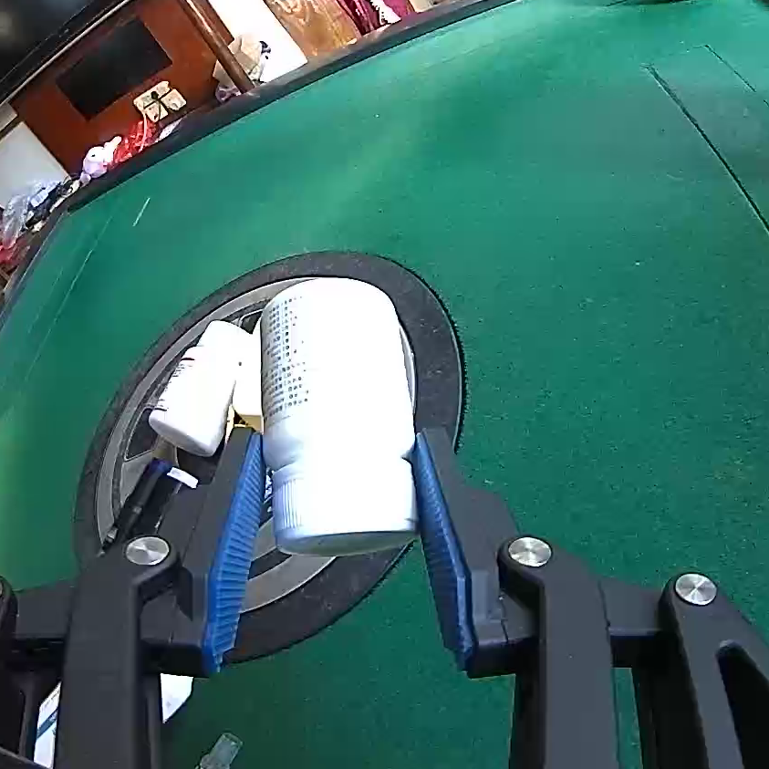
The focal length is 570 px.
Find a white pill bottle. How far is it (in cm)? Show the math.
Pixel: (336, 418)
Opposite edges: (264, 419), (414, 412)
Size in pixels = sqrt((414 - 264)^2 + (419 - 412)^2) = 150 px
True size ≈ 3.0 cm
Depth = focal length * true size / size in pixels = 570 * 3.0 / 150 = 11.4 cm
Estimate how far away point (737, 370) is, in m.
0.15
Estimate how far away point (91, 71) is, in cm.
200.2
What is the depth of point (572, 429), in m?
0.18
